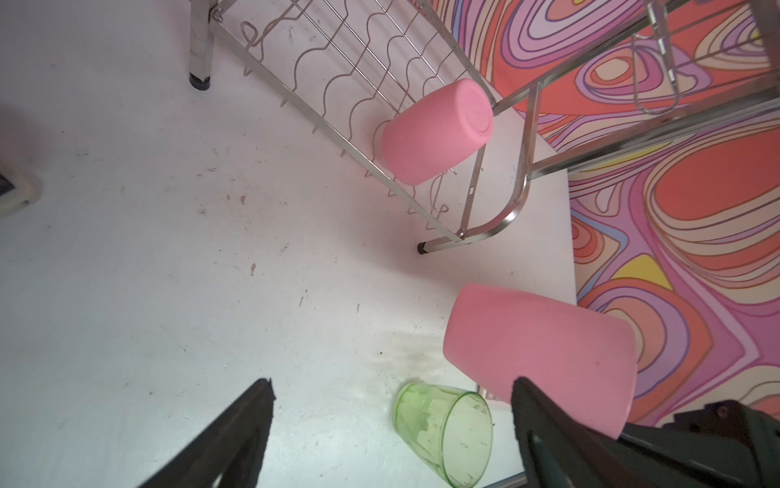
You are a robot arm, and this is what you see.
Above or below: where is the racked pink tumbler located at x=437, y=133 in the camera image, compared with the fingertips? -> Above.
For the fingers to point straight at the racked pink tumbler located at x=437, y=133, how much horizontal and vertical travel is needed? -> Right: 1.8 inches / up: 2.2 inches.
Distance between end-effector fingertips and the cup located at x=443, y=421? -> 8.4 inches.
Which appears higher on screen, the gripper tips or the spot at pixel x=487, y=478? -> The gripper tips.
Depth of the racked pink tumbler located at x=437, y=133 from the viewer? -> 10.2 inches.
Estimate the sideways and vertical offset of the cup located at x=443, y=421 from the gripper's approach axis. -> Right: 2.0 inches / down: 7.1 inches.
